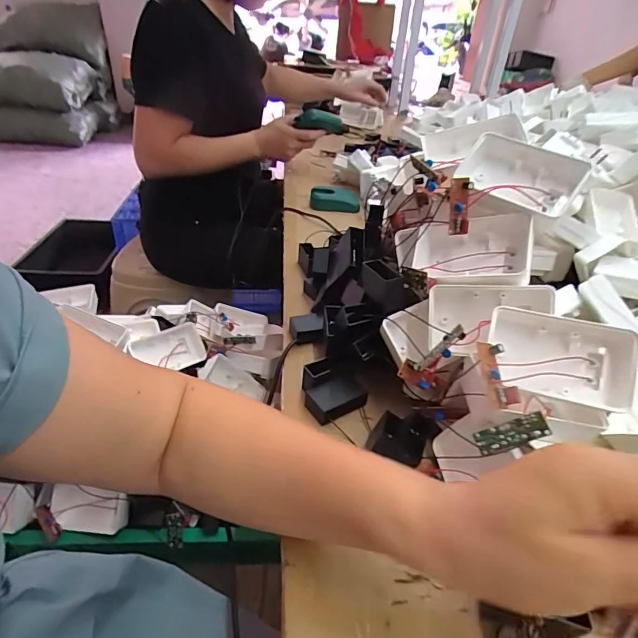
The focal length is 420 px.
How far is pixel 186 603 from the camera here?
42.1cm

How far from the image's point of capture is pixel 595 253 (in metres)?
0.51

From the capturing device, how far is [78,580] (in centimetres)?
35.0

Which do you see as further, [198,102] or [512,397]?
[198,102]

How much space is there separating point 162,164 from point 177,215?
10.63 inches

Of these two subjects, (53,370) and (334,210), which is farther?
(334,210)

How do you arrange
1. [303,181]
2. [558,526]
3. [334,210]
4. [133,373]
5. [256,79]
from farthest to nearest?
[256,79]
[303,181]
[334,210]
[133,373]
[558,526]

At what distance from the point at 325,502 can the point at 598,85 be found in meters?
1.78

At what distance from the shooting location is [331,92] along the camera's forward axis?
4.255 ft

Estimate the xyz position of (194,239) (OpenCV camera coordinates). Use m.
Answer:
(-0.314, -0.201, 1.063)

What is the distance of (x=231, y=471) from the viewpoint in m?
0.26

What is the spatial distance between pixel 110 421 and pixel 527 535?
0.722 ft

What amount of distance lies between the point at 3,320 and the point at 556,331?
0.33 metres

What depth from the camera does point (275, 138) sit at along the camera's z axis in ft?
2.91

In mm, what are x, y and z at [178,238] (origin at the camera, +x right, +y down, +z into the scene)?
(-357, -205, 1070)

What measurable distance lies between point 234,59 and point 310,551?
984mm

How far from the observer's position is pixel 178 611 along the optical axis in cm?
41.2

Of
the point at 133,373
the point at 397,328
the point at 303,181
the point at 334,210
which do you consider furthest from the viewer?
the point at 303,181

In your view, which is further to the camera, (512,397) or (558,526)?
(512,397)

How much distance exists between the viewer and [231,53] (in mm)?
909

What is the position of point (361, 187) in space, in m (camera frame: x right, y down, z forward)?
(0.088, -0.272, 0.877)

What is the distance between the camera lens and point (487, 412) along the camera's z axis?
0.916 feet

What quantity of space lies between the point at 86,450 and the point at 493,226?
330 mm
